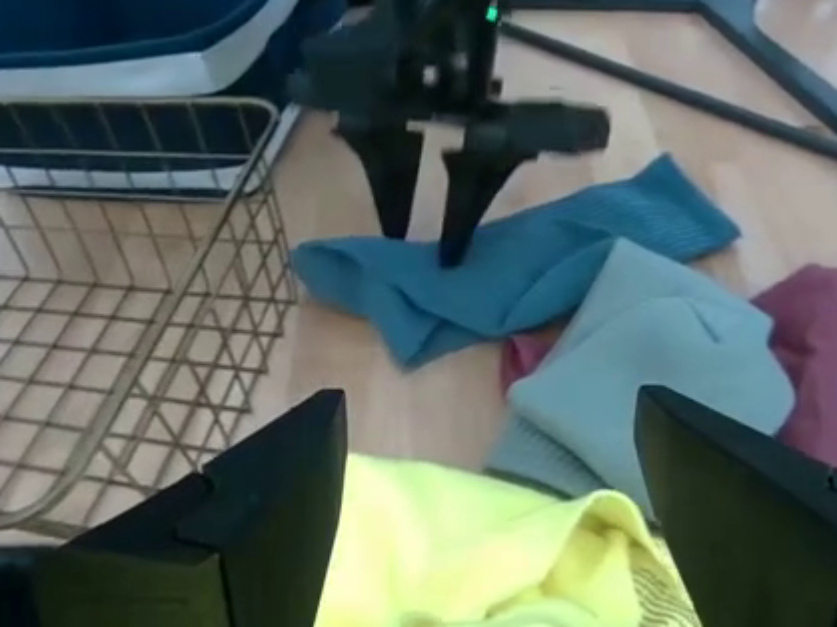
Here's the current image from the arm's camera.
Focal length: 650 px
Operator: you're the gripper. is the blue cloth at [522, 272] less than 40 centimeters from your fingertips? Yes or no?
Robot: Yes
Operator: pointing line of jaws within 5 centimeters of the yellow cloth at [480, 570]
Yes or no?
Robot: No
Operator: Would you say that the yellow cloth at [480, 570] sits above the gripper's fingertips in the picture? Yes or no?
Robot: No
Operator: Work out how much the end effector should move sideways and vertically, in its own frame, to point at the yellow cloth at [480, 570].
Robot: Right: 0.7 centimeters, then down: 10.2 centimeters
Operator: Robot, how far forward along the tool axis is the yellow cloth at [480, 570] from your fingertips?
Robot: 7.2 centimeters
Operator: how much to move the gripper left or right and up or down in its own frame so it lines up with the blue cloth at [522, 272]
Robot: Right: 4.0 centimeters, then down: 5.2 centimeters
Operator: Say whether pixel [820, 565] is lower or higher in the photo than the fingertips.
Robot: Lower
